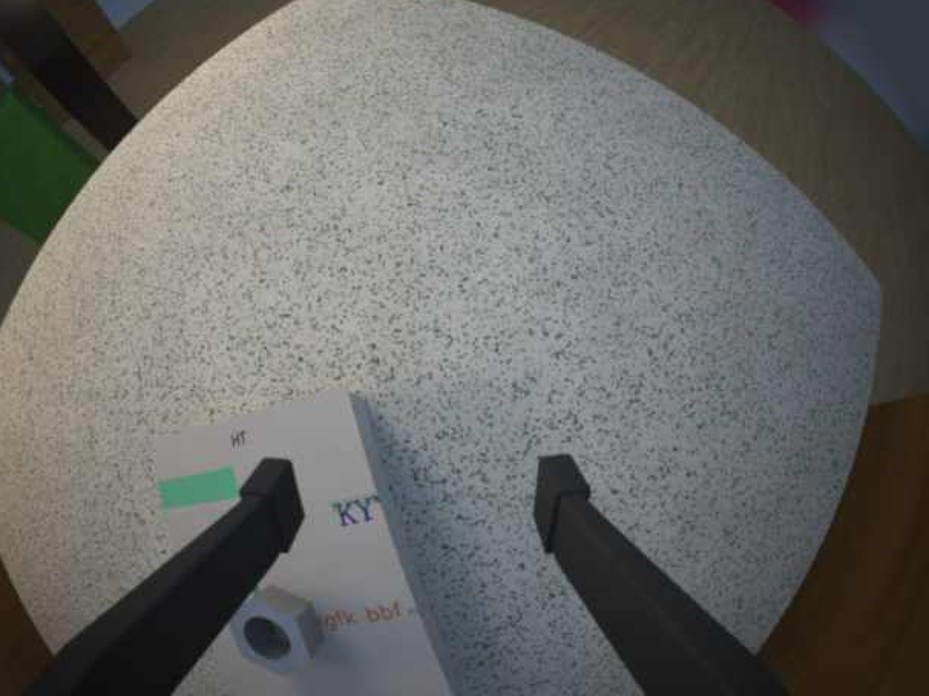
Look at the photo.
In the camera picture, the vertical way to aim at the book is down.
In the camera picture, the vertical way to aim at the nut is down.
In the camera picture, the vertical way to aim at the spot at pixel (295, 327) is up.
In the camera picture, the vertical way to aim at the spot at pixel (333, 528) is down.
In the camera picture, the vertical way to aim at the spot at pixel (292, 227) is up.
